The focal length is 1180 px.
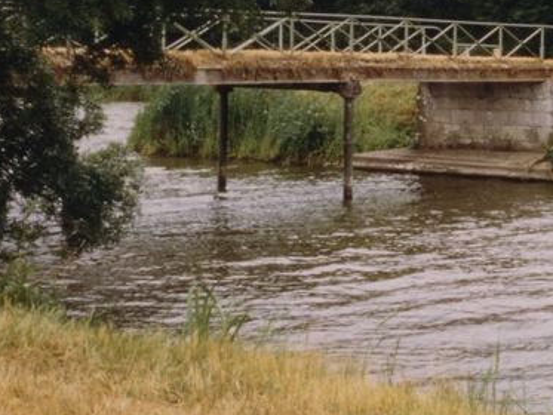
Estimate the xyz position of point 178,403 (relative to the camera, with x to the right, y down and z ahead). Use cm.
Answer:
(-70, 144, 905)

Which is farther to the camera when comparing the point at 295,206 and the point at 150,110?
the point at 150,110

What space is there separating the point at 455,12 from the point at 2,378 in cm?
5811

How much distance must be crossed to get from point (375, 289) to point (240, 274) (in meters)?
2.61

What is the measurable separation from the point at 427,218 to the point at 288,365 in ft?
60.9

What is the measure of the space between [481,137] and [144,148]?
483 inches

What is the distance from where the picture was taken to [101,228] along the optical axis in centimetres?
1906

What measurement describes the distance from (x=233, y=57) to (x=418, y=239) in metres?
6.30

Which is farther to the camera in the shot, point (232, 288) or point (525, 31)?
point (525, 31)

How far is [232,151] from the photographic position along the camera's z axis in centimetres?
4236

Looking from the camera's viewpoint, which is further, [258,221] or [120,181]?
[258,221]

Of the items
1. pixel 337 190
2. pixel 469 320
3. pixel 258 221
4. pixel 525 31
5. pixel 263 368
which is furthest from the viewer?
pixel 525 31

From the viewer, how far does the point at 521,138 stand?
41.4m

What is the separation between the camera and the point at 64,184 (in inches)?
728

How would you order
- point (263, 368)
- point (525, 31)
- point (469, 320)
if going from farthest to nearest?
point (525, 31) > point (469, 320) > point (263, 368)

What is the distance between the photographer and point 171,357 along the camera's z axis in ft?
34.2

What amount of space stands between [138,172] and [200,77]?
7.33 m

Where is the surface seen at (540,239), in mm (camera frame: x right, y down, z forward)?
(5715, 714, 25269)

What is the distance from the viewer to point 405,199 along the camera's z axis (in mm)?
32417

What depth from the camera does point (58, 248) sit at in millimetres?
22911

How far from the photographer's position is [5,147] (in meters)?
17.9

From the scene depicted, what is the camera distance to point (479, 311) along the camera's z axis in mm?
17745

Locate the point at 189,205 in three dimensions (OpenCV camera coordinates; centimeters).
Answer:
(-216, -8, 3034)
